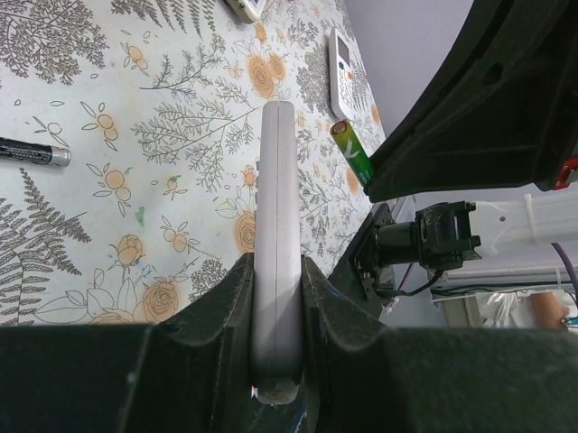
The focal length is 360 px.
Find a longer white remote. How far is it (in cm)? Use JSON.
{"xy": [277, 308], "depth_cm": 10.7}
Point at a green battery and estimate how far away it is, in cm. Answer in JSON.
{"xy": [344, 135], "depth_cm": 16.6}
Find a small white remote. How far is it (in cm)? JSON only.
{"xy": [341, 77], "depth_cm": 50.3}
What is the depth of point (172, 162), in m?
0.255
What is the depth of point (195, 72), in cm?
28.9
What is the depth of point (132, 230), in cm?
22.0
